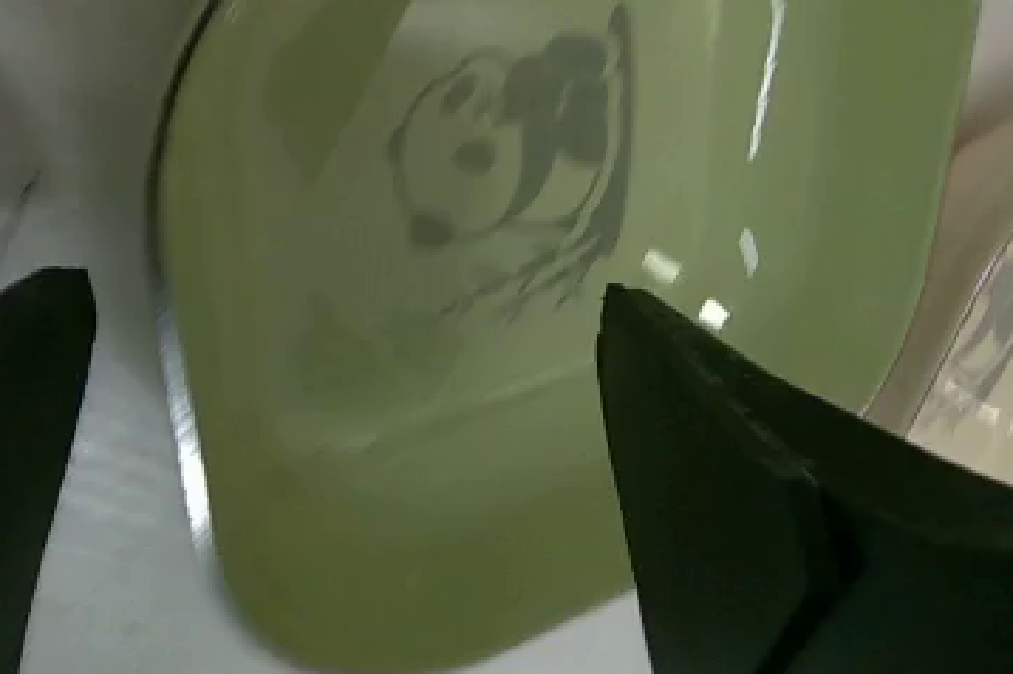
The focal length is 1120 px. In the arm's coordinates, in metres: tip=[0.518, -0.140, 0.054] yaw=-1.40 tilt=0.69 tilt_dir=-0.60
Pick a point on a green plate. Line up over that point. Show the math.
Green plate: at (547, 49)
Where the gripper would land: (248, 220)
Offset right in the picture ≈ 0.055 m
Offset up in the picture ≈ 0.020 m
Picture right, in the arm's axes = (cos(yaw), sin(yaw)) = (cos(-1.40), sin(-1.40)) = (0.170, -0.985)
Picture up, in the arm's axes = (-sin(yaw), cos(yaw)) = (0.985, 0.170)
Move = offset right × picture right + offset up × picture up = 0.055 × (0.170, -0.985) + 0.020 × (0.985, 0.170) = (0.029, -0.051) m
Goal = tip + move = (0.518, -0.140) + (0.029, -0.051) = (0.547, -0.191) m
Length of the move = √(0.029² + (-0.051)²) = 0.059 m
Already lined up (within 0.02 m)? 0.059 ≥ 0.02, so no
